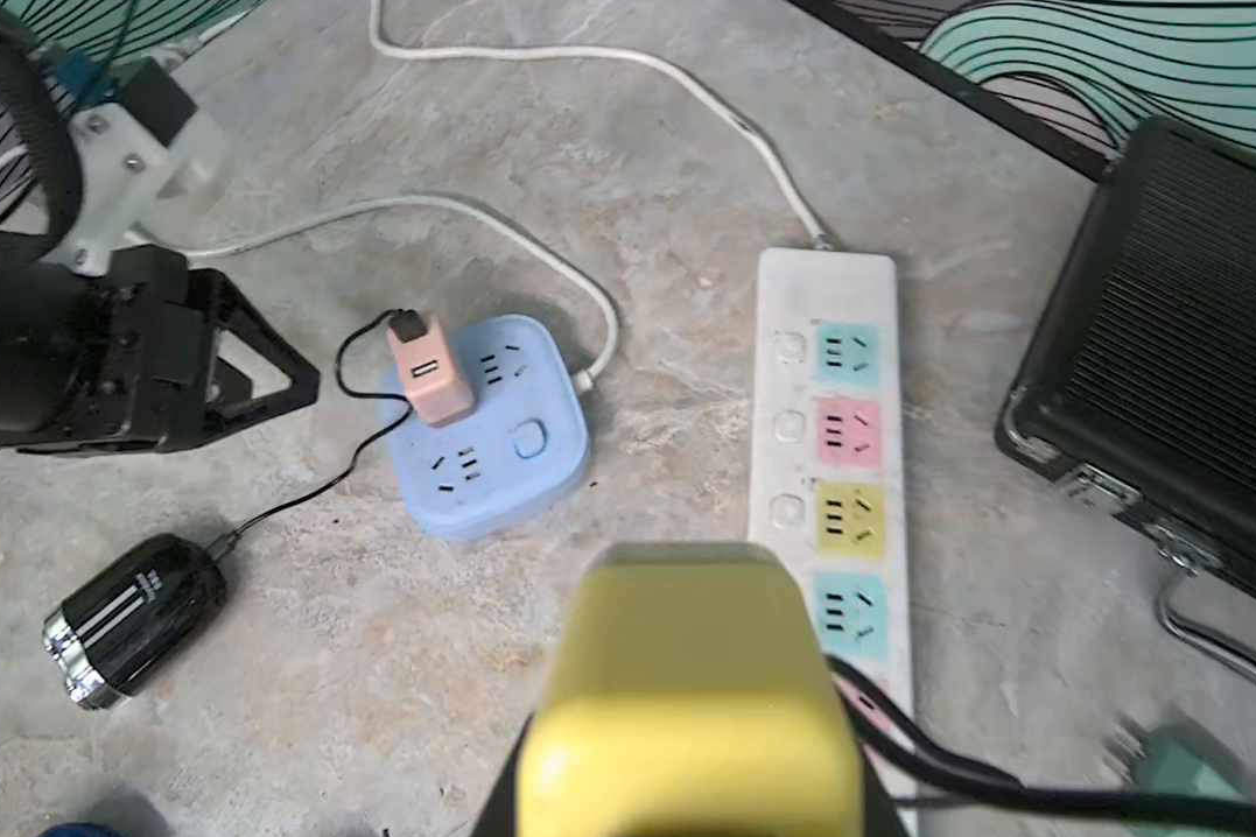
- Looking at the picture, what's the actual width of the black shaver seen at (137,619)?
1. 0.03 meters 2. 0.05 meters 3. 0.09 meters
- 2
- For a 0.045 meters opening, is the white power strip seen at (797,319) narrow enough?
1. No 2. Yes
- 1
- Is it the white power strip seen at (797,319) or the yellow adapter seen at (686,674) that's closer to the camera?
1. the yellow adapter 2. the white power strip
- 1
